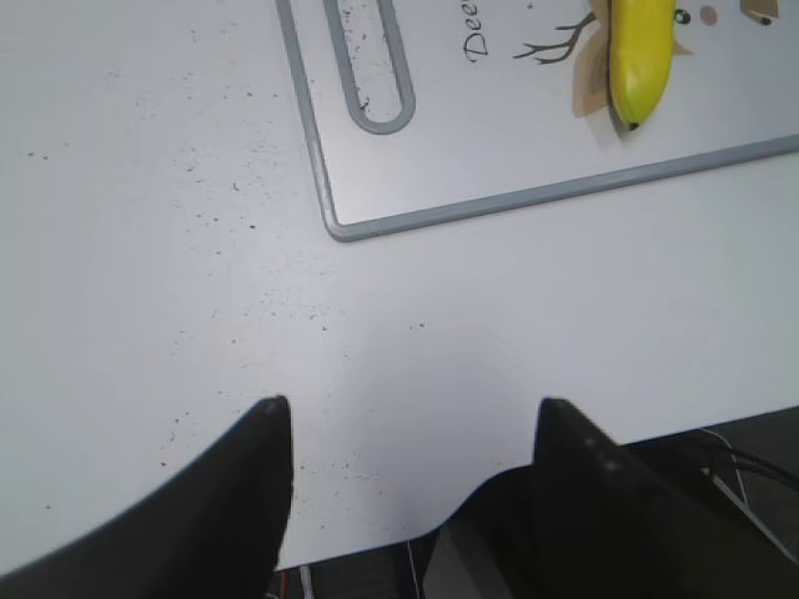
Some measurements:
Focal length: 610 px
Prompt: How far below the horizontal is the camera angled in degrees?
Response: 86°.

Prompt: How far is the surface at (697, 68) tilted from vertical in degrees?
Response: 89°.

